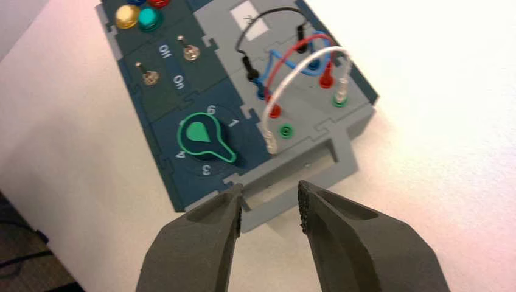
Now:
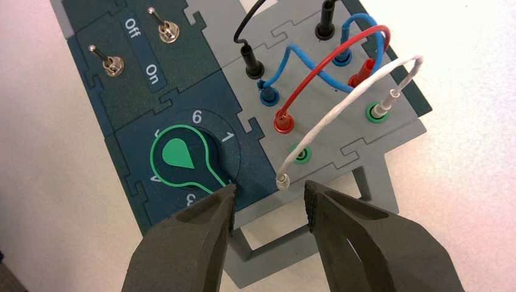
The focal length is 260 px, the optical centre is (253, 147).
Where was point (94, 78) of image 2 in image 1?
[136, 87]
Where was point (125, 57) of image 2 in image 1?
[159, 71]
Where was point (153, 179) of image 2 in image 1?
[178, 156]
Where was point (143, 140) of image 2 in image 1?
[171, 128]
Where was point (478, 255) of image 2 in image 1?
[440, 220]
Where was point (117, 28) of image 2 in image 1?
[154, 52]
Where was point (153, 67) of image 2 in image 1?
[180, 77]
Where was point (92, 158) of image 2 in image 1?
[125, 157]
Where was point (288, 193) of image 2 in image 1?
[277, 159]
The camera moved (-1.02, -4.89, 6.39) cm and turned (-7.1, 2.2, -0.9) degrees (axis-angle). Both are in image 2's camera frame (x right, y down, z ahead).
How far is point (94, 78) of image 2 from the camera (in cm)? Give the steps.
Same point in image 1: (136, 87)
Lens distortion: small
Corrected for the turn = (136, 87) rotated by (7.1, -2.2, 0.9) degrees = (120, 48)
Parallax in y = 48 - 78 = -30 px
Pixels from centre = 48 - 147 = -99 px
Depth = (focal length · move down - pixels from centre · move ahead) / parallax = (260 · (-4.89) - (-99) · 6.39) / (-30) = (-1271.4 - (-632.61)) / (-30) = -638.79 / (-30) = 21.3 cm
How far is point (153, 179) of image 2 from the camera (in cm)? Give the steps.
Same point in image 1: (178, 156)
Lens distortion: small
Corrected for the turn = (178, 156) rotated by (7.1, -2.2, 0.9) degrees = (167, 122)
Parallax in y = 122 - 179 = -57 px
Pixels from centre = 122 - 147 = -25 px
Depth = (focal length · move down - pixels from centre · move ahead) / parallax = (260 · (-4.89) - (-25) · 6.39) / (-57) = (-1271.4 - (-159.75)) / (-57) = -1111.65 / (-57) = 19.5 cm
